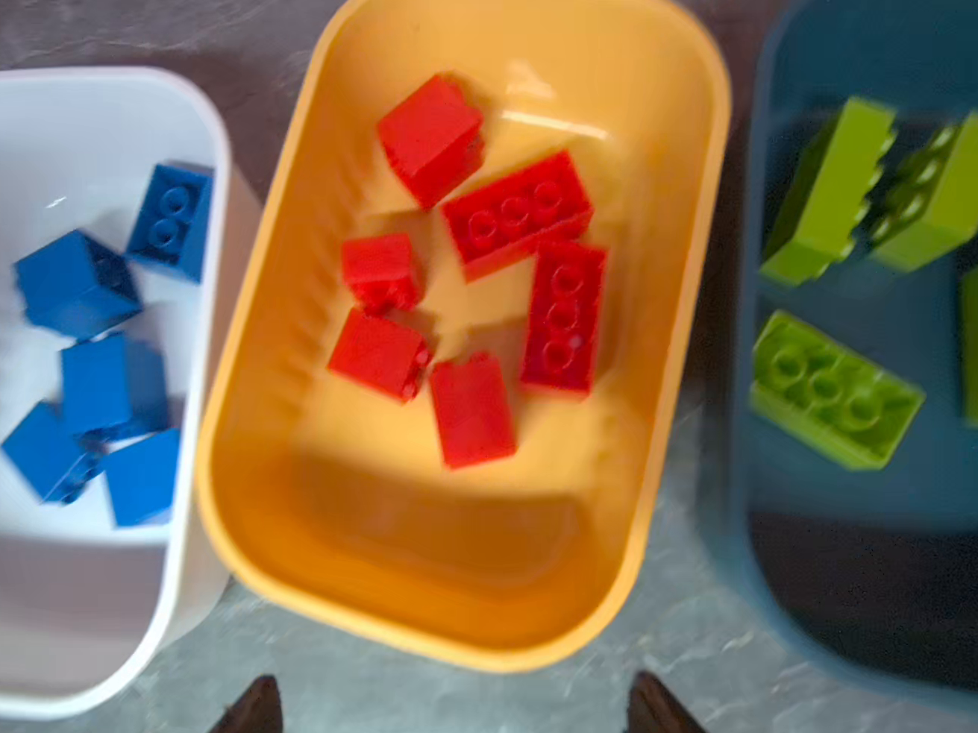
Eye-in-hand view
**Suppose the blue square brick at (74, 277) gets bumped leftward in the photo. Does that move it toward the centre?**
No

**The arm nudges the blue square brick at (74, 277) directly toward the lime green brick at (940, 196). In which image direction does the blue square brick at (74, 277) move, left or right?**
Right

